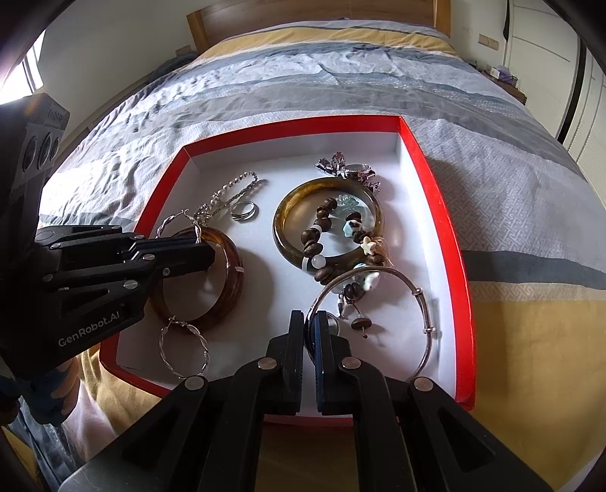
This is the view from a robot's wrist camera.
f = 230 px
How much distance separates the camera from pixel (328, 447) in m?
0.086m
Please determine how far apart pixel (230, 225) and pixel (356, 382) are. Answer in m.
0.143m
Quick one: depth of pixel (197, 129) in m?
0.277m
Can you tell how far pixel (132, 116) is from the camera in m?
0.516m
Checking: how far is pixel (368, 251) from pixel (489, 271) in m?
0.087m
